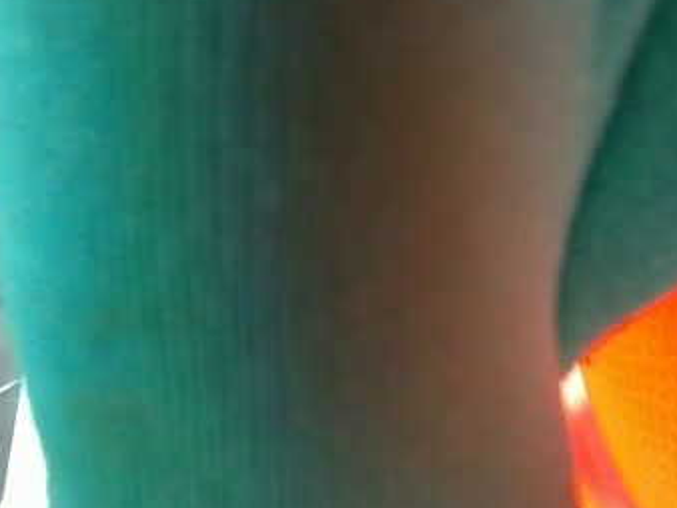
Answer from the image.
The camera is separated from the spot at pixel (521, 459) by 8.6 cm.
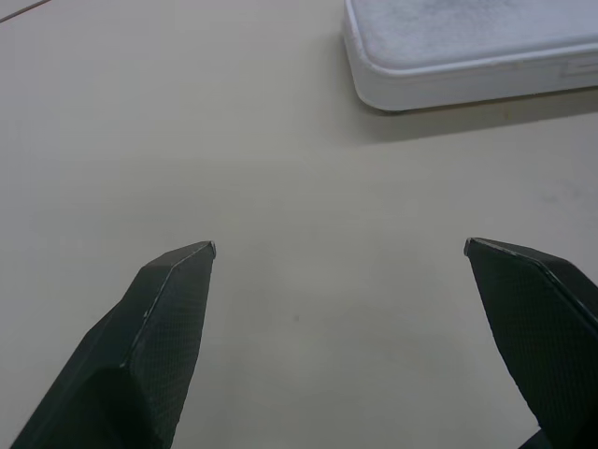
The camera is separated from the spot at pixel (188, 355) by 7.7 cm.
